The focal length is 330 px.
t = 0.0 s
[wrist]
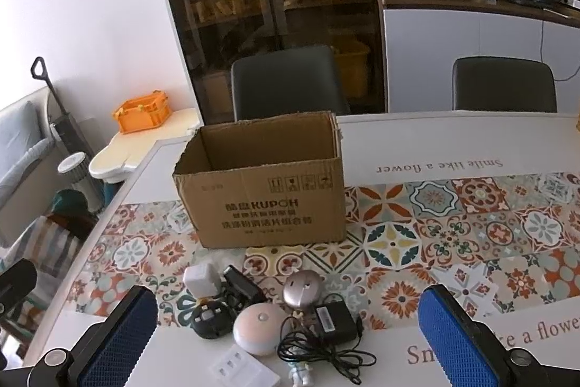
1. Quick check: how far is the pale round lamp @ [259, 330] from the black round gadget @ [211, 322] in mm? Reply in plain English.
approx 67 mm
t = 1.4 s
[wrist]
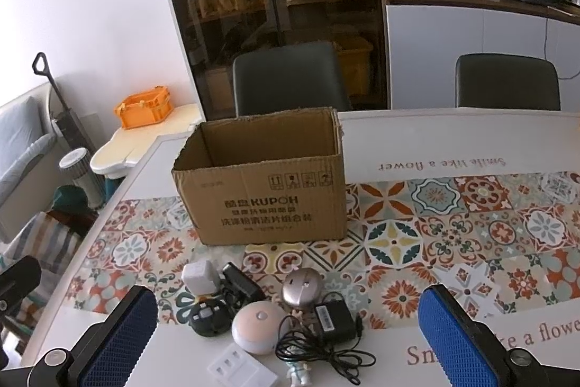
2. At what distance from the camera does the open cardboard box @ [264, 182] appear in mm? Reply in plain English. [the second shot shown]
Maybe 420 mm.
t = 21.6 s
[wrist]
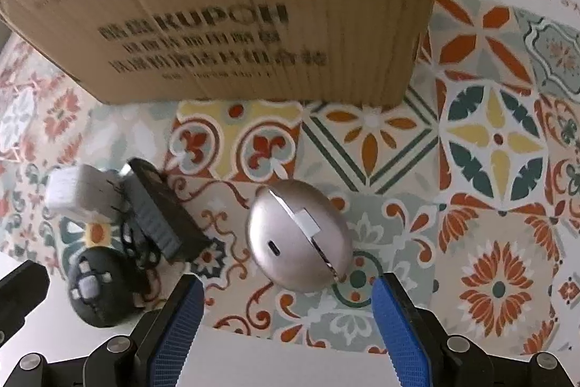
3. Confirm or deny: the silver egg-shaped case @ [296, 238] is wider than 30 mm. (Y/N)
Y
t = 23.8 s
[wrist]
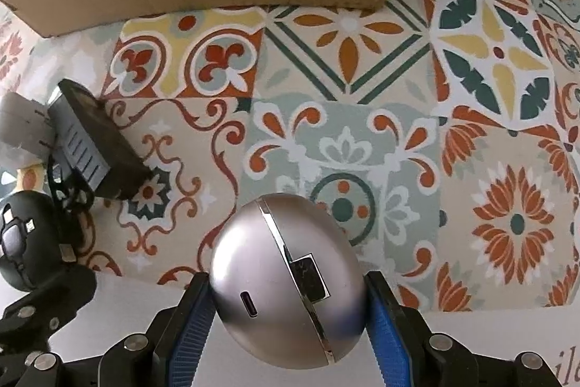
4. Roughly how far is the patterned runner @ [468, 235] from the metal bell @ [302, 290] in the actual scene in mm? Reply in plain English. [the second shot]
approx 269 mm
